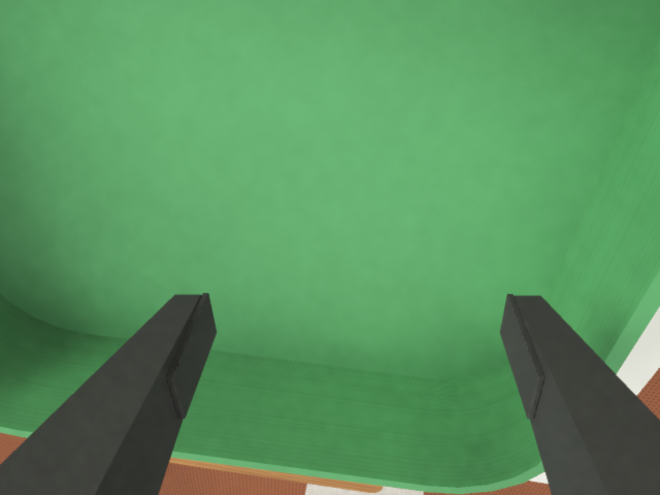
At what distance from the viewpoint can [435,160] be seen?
19.3 cm

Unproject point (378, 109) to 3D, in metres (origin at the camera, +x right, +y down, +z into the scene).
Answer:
(0.018, -0.050, 0.184)

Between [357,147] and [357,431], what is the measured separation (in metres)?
0.142

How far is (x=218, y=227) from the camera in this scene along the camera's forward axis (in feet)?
0.763

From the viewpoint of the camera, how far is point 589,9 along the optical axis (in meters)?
0.152

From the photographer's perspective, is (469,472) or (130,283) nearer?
(469,472)

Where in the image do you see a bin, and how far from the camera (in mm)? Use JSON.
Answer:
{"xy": [331, 204], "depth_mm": 214}

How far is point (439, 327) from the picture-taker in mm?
251

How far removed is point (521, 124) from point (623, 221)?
0.048m

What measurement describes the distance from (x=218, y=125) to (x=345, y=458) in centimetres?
16.1

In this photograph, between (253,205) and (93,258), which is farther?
(93,258)

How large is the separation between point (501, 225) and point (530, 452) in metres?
0.100

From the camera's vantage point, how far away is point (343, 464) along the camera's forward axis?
0.241 m

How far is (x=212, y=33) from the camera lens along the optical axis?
17.7 centimetres

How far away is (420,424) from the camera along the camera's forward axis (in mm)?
257

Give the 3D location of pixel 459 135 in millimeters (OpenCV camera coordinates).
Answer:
(48, -41, 185)

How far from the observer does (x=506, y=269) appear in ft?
0.726
